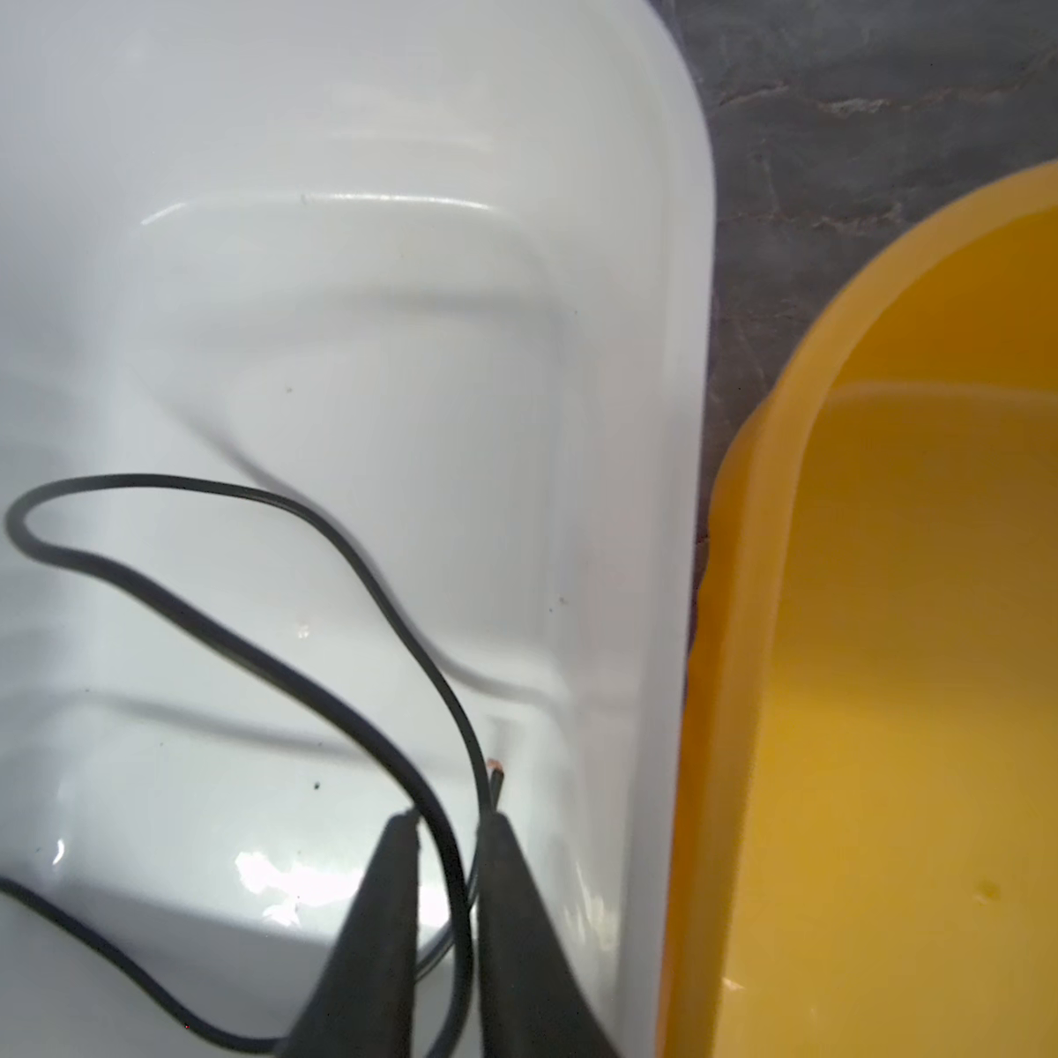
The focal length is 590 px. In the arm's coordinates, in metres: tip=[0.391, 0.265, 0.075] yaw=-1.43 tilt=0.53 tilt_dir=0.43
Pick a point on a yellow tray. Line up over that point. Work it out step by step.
Yellow tray: at (979, 853)
Spot straight below the gripper: (476, 729)
Gap right in the image ≈ 0.115 m
Gap up in the image ≈ -0.022 m
Image right, in the arm's axes = (cos(yaw), sin(yaw)) = (cos(-1.43), sin(-1.43)) = (0.140, -0.990)
Image up, in the arm's axes = (-sin(yaw), cos(yaw)) = (0.990, 0.140)
Move = gap right · image right + gap up · image up = 0.115 · (0.140, -0.990) + (-0.022) · (0.990, 0.140) = (-0.006, -0.117) m
Target = tip + move = (0.391, 0.265) + (-0.006, -0.117) = (0.385, 0.148) m
Distance to move = √((-0.006)² + (-0.117)²) = 0.117 m
Lined up before the move (within 0.02 m)? 0.117 ≥ 0.02, so no
